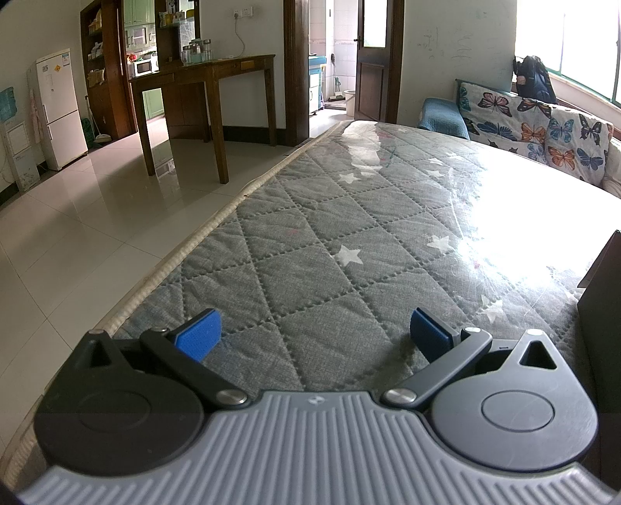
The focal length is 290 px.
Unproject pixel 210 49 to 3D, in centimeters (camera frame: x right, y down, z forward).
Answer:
(-83.3, -151.3, 179.4)

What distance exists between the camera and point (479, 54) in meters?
1.376

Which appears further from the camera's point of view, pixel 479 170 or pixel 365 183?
pixel 479 170

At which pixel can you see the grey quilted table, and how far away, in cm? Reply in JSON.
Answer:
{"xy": [311, 241], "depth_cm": 21.6}

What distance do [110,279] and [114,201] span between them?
838 mm

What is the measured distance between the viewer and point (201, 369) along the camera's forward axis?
0.230 feet

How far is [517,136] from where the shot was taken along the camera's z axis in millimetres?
1314

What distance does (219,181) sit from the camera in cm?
178.2

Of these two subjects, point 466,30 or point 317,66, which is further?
point 317,66

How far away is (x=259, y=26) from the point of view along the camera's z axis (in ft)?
5.587

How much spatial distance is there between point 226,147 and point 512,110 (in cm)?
215.7

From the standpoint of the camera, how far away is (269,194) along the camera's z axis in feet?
0.894

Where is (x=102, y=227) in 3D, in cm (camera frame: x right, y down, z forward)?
(-129.5, -9.4, 140.3)

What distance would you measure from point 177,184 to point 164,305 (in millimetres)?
1859

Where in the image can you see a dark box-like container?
[604, 311]

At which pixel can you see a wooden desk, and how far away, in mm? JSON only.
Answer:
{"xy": [213, 103], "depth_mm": 1378}

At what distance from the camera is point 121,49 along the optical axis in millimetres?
2391

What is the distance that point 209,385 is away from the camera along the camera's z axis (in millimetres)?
63

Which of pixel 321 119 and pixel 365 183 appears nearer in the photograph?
pixel 365 183

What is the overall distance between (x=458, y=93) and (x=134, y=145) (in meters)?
3.093
